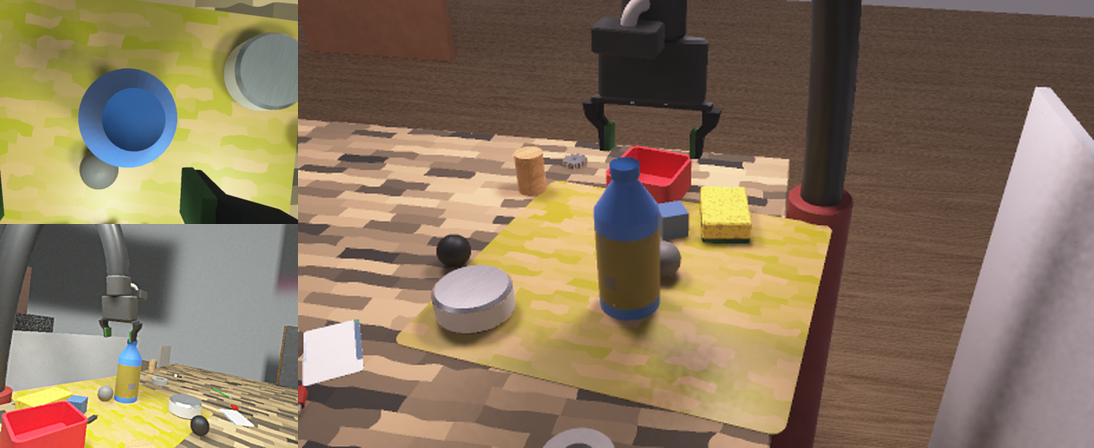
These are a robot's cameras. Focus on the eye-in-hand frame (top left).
**Under 70 millimeters from my fingertips to the ball?**
Nope.

**Do I correct left or right to get aligned with the can?**
In the photo, the can is found to the right of the gripper.

**Report the distance the can lies ahead of the fingertips along the gripper's heading. [millimeters]**
The forward distance from the fingertips along the gripper's axis to the can is 150 millimeters.

